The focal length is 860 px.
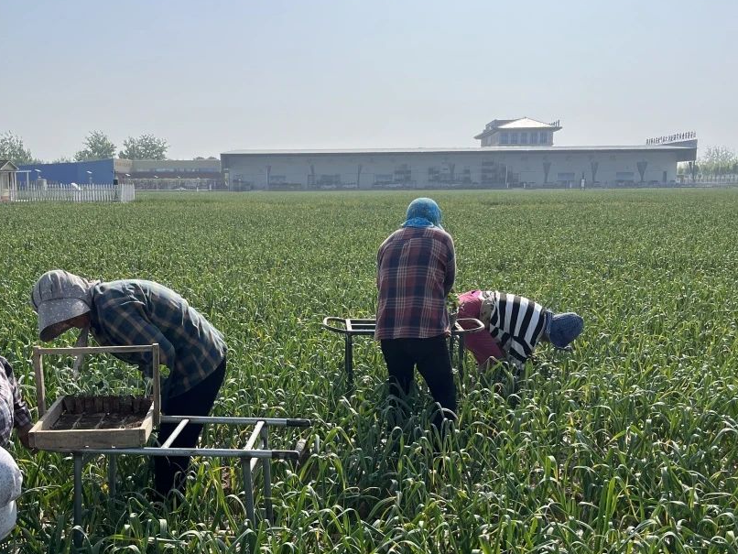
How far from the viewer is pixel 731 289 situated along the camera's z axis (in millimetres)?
12441

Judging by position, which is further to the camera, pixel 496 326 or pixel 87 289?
pixel 496 326

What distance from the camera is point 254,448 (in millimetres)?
4144

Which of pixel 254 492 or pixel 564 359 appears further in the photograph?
pixel 564 359

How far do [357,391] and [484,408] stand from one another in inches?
37.6

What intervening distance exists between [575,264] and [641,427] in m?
11.0

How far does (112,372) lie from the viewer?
22.7 feet

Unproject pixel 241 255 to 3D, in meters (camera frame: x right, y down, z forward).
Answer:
(-2.66, -0.46, 17.72)

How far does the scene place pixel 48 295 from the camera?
3.85 metres

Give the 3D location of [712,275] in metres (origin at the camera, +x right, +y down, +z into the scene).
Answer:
(5.59, 0.00, 14.66)

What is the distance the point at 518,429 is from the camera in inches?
221

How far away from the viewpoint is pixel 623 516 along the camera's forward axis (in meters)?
4.58

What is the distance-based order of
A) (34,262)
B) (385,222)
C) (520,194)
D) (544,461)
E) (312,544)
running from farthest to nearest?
(520,194)
(385,222)
(34,262)
(544,461)
(312,544)

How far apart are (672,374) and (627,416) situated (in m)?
1.21

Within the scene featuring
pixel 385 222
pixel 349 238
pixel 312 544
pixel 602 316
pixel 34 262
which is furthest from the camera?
pixel 385 222

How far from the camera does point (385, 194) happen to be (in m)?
70.8

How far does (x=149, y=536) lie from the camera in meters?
3.63

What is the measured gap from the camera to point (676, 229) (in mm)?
24879

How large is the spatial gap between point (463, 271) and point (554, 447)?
9.91 meters

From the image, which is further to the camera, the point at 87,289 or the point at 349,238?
the point at 349,238

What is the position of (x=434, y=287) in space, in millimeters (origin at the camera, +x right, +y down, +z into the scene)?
(428, 71, 5763)

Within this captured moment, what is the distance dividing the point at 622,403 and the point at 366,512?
2220mm

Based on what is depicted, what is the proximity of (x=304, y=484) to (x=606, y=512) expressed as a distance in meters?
1.61
